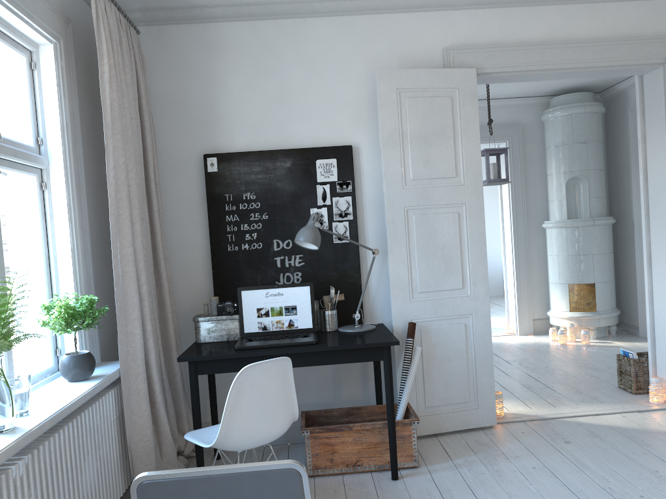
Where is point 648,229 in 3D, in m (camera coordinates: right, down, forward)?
(2.27, -0.22, 4.15)

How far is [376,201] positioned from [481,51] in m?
1.18

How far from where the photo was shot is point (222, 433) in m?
2.46

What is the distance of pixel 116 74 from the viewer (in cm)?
296

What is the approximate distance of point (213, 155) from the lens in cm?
366

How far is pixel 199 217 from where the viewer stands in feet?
12.2

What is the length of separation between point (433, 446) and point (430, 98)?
217 centimetres

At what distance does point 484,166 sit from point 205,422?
3.27m

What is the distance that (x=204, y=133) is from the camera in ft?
12.2

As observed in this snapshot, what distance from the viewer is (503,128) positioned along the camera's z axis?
268 inches

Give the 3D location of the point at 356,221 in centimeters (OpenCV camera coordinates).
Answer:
(15, -25, 372)

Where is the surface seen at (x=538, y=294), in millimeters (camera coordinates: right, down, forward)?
(2479, 417, 6946)

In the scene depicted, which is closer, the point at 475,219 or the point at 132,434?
the point at 132,434

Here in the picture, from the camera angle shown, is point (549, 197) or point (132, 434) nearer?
point (132, 434)

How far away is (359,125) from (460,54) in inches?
31.3

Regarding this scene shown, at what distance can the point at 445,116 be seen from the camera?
12.0 feet

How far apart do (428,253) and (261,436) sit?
168 cm

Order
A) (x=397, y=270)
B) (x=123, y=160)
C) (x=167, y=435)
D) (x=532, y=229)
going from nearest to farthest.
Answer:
1. (x=123, y=160)
2. (x=167, y=435)
3. (x=397, y=270)
4. (x=532, y=229)

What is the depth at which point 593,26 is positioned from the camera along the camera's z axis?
380 cm

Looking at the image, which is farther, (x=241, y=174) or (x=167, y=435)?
(x=241, y=174)

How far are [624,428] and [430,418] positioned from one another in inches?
47.7

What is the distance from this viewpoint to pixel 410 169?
3.64m

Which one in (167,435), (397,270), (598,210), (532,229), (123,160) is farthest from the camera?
(532,229)
